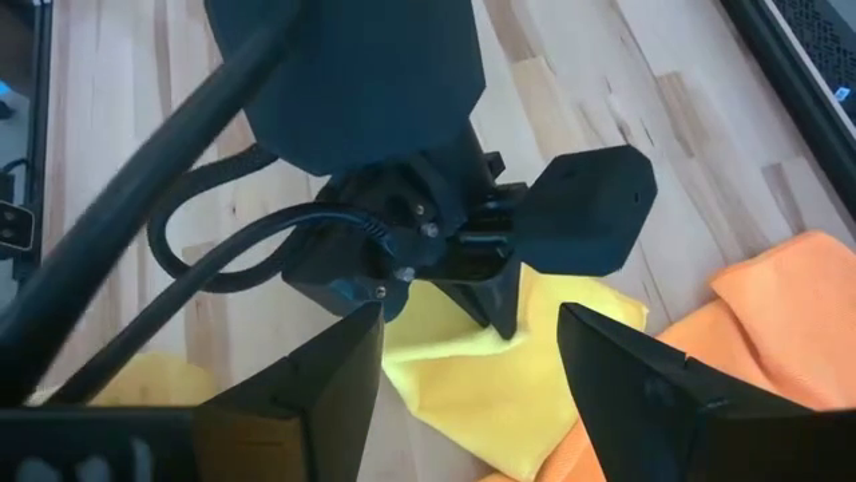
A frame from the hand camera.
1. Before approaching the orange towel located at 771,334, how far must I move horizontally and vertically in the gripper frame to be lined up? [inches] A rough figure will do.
right 9 in, down 5 in
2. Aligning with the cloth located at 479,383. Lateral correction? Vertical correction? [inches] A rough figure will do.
right 1 in, down 6 in
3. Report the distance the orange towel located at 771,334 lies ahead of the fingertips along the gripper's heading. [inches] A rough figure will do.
7 in
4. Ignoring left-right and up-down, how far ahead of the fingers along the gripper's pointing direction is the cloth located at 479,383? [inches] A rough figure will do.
7 in
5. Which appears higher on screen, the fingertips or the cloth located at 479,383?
the fingertips
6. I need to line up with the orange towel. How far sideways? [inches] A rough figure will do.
right 9 in
